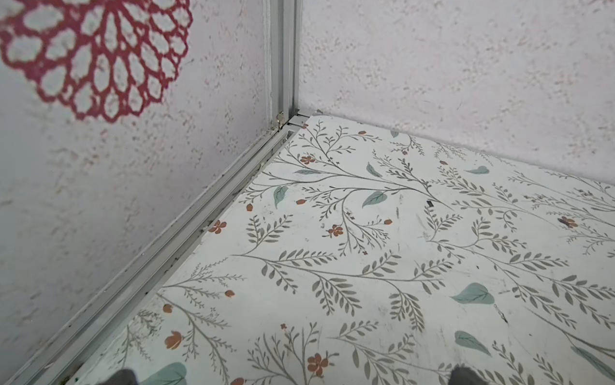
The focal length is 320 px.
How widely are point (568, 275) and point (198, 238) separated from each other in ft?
1.01

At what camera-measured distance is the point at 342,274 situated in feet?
0.84

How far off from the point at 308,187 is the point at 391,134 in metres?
0.15

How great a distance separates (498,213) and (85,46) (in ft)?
1.21

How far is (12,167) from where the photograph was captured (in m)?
0.20

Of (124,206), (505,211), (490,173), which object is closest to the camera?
(124,206)

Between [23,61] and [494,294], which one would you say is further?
[494,294]

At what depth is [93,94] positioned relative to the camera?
0.24 m

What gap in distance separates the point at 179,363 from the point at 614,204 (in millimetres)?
423

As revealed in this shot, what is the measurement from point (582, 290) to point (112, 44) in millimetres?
399

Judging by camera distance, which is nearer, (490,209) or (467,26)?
(490,209)

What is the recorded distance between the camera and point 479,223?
0.31m

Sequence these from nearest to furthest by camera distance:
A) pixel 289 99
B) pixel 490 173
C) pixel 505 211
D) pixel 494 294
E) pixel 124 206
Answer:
pixel 494 294 < pixel 124 206 < pixel 505 211 < pixel 490 173 < pixel 289 99

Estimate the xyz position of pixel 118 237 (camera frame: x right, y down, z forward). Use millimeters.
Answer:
(-170, 38, 286)

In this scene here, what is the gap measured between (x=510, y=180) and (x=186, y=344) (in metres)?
0.35

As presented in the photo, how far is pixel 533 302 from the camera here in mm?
244

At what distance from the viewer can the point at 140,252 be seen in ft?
1.02

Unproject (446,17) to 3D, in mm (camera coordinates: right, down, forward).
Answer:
(158, -185, 375)

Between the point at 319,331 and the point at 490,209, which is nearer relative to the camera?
the point at 319,331

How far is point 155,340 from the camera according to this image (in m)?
0.21

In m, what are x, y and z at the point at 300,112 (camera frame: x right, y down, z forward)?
(-0.012, -0.119, 0.520)

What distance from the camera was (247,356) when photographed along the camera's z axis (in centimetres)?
20.6

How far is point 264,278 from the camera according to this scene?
0.825ft
